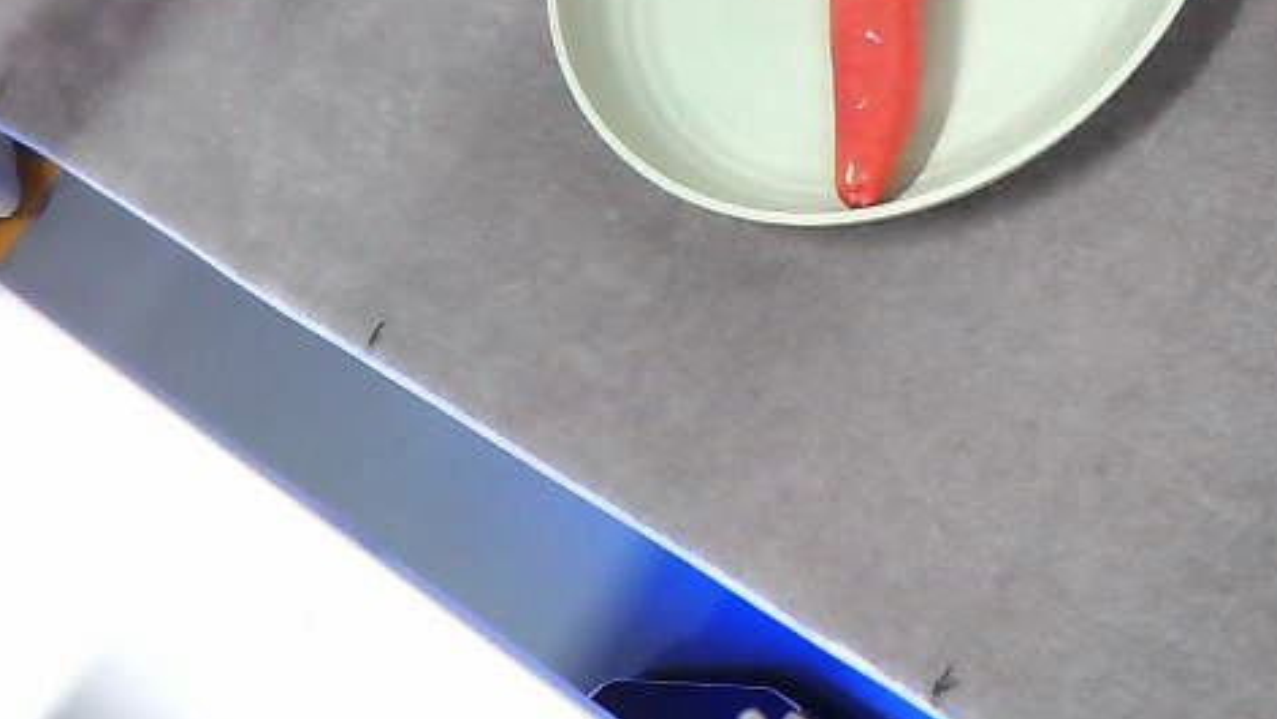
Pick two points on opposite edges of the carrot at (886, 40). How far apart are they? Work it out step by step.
True span: about 2.6 cm
Endpoints: (830, 40), (923, 40)
Apparent span = 923 - 830 = 93 px
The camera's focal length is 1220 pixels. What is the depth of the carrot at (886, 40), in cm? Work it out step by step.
Depth = focal length * true span / apparent span = 1220 * 2.6 / 93 = 34.1 cm
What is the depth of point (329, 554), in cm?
39.1
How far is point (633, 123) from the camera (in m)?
0.382
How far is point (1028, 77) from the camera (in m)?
0.349
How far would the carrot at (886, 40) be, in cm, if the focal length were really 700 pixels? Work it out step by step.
Depth = focal length * true span / apparent span = 700 * 2.6 / 93 = 19.6 cm
